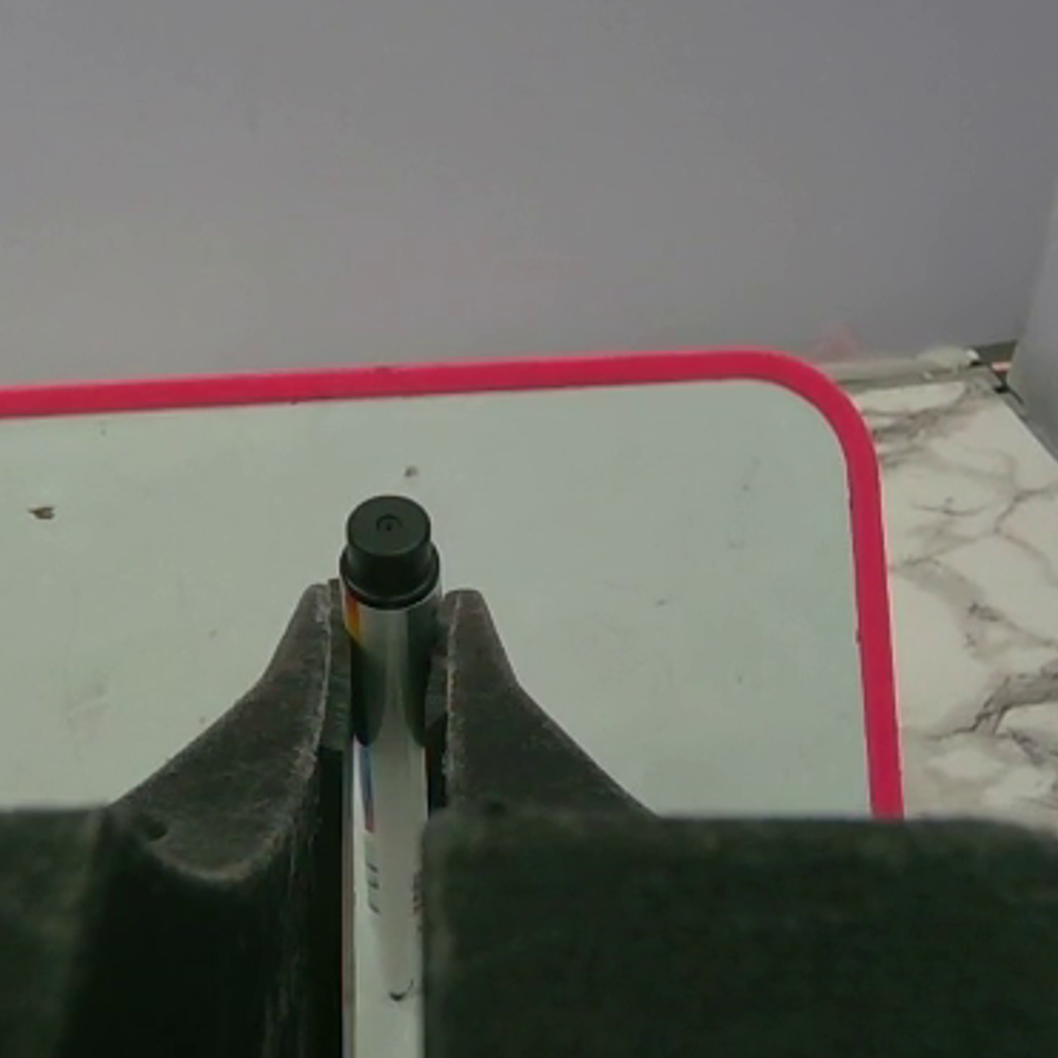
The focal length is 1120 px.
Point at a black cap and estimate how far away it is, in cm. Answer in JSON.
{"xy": [386, 563], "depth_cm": 11.5}
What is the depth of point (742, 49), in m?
0.551
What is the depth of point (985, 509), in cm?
54.0
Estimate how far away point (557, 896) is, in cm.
3.6
